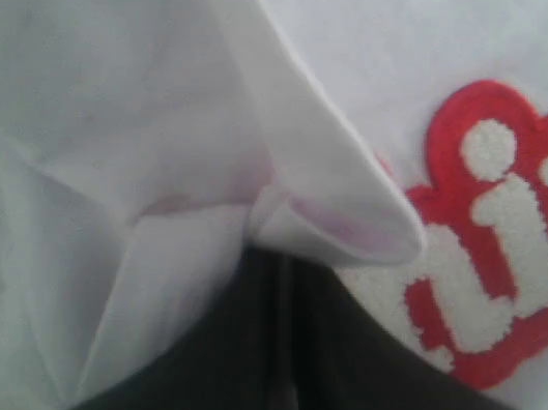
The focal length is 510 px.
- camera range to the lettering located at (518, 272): 15.5 centimetres
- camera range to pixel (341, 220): 14.2 centimetres
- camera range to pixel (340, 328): 8.2 centimetres
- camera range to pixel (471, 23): 14.2 centimetres
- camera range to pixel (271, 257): 12.0 centimetres
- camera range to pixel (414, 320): 15.1 centimetres
